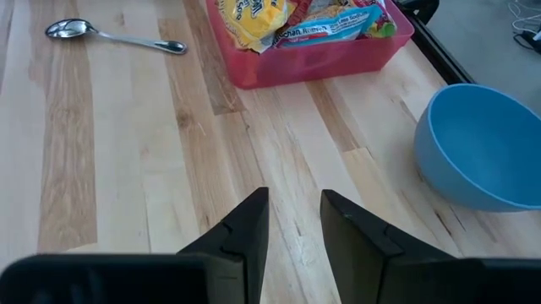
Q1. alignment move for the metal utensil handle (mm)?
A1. 143 mm to the left and 60 mm up

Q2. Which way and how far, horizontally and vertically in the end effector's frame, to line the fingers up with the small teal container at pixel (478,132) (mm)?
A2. 247 mm to the right and 40 mm down

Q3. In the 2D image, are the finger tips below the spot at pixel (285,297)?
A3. no

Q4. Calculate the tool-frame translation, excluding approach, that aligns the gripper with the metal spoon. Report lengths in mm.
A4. 275 mm to the left and 82 mm up

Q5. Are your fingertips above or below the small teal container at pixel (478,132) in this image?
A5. below

